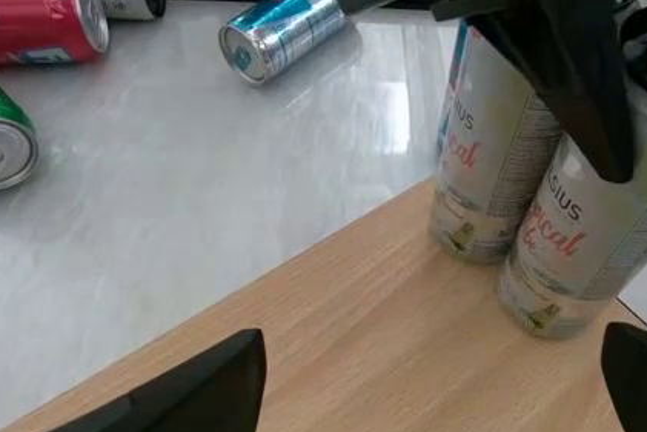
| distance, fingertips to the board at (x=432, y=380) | 14.7 cm |
